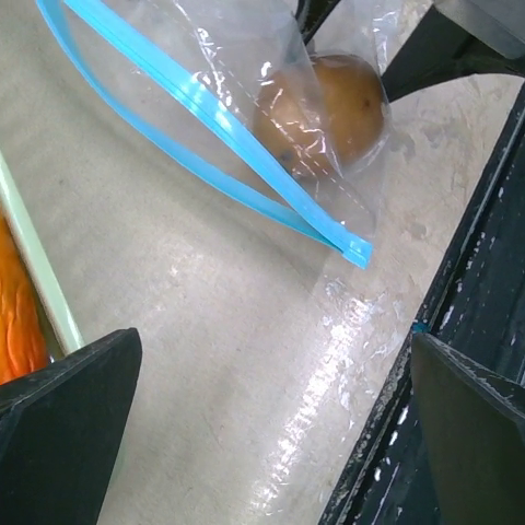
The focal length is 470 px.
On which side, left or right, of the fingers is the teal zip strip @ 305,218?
Easy: right.
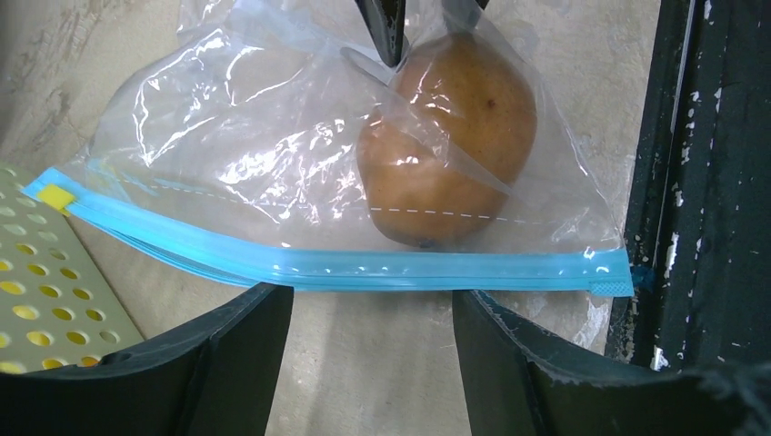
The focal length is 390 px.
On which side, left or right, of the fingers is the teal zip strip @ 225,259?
Easy: left.
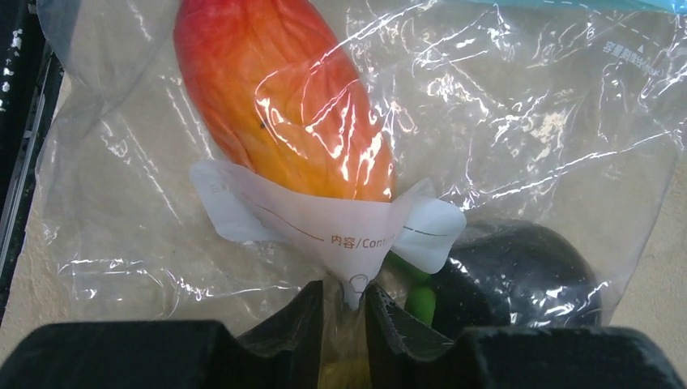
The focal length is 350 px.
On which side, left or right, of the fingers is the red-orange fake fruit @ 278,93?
Easy: left.
